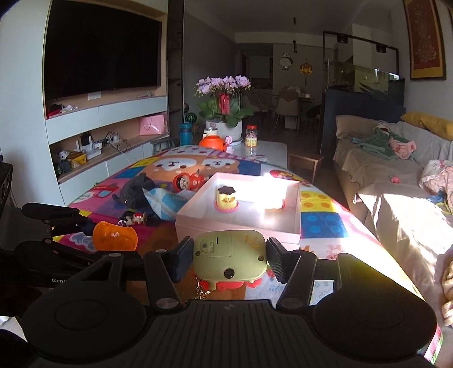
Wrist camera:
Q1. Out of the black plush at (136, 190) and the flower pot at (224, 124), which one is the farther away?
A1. the flower pot

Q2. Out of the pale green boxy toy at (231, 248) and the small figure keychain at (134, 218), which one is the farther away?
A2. the small figure keychain

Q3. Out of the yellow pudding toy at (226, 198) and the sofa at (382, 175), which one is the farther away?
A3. the sofa

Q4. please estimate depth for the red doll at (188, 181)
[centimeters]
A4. It's roughly 52 cm from the lens.

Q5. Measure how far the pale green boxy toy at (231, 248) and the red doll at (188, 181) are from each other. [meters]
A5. approx 0.42 m

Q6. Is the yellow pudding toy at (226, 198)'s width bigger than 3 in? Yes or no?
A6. No

